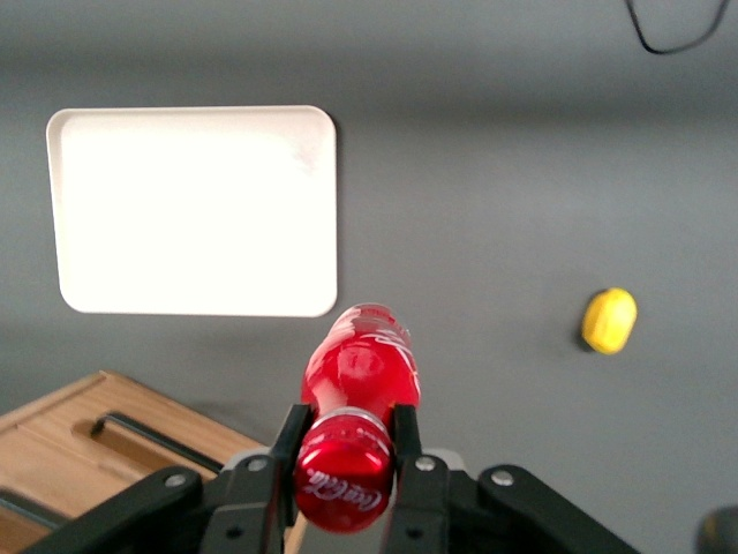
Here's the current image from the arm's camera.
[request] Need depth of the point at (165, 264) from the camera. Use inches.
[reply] 23.0 in
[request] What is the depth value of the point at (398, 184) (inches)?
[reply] 22.2 in
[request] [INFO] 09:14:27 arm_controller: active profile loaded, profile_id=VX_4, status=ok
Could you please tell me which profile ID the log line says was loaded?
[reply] VX_4
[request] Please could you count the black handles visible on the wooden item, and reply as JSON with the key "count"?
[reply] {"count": 2}
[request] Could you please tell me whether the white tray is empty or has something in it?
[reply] It is empty
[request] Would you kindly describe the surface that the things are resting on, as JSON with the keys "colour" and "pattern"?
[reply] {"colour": "grey", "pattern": "plain"}
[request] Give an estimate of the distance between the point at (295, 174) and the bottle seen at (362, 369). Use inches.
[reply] 17.4 in
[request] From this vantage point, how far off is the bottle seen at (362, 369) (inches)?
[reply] 6.5 in
